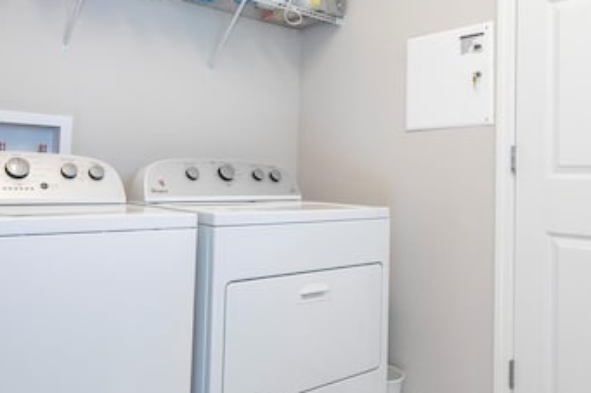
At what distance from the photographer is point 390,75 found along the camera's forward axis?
2.32 m

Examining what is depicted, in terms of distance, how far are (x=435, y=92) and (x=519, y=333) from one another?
0.92m

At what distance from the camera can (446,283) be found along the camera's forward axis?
2.11 metres

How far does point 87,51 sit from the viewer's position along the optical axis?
2075mm

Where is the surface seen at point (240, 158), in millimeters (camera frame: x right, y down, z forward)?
(-251, -181, 2541)

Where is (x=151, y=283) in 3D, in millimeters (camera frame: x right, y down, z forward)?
(-364, 216, 1445)

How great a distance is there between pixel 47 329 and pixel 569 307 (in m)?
1.51

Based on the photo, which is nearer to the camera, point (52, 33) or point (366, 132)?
point (52, 33)

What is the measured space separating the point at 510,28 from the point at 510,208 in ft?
2.07

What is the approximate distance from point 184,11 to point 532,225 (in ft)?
5.30

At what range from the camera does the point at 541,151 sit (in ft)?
5.99

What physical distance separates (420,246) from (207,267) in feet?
3.21

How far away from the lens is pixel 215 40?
95.2 inches

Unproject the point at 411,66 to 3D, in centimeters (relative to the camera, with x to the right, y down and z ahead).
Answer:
(48, -54, 222)

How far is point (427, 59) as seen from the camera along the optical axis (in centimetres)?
216

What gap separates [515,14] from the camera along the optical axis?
1.88m

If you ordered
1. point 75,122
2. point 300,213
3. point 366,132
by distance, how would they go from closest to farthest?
point 300,213 → point 75,122 → point 366,132

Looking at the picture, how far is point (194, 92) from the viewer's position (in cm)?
237

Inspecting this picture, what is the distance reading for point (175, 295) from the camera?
4.89ft

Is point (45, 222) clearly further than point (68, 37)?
No

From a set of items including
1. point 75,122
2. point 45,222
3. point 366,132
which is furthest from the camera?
point 366,132

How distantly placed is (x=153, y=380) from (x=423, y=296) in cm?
113
